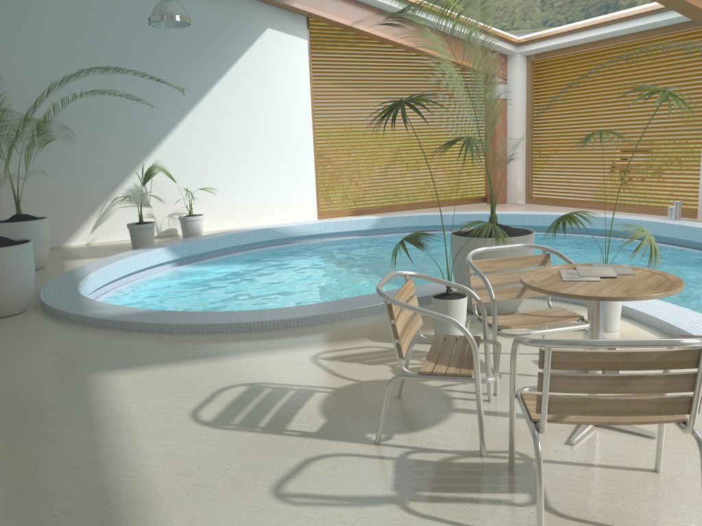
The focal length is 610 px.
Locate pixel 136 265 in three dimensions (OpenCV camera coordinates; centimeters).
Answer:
(-284, 3, 803)

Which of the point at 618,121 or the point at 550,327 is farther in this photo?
the point at 618,121

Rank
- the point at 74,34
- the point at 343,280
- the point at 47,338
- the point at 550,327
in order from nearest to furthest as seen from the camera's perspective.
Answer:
the point at 550,327, the point at 47,338, the point at 343,280, the point at 74,34

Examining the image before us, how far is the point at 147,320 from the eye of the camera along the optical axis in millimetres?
4855

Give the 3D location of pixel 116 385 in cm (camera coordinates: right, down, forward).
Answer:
(-143, 75, 371)

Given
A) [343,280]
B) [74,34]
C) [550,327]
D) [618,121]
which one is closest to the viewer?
[550,327]

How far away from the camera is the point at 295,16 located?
10.7m

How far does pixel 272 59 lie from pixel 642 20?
6108 millimetres

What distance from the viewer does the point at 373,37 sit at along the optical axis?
444 inches

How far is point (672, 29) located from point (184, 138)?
798 cm

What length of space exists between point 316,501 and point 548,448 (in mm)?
1078

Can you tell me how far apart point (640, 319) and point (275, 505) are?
325 cm

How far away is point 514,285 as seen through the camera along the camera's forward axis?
467 centimetres

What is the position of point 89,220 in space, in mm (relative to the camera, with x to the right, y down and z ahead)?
(-4181, -674, 9719)

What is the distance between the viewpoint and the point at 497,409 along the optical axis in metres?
3.15

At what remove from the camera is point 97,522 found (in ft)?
7.64

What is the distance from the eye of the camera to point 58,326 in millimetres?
5093

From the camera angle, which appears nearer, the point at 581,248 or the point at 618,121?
the point at 581,248

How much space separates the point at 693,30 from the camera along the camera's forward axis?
9486 millimetres

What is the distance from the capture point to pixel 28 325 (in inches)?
203

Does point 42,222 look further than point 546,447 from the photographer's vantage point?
Yes

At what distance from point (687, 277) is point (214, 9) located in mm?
8149

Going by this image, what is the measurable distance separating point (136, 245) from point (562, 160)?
822 cm
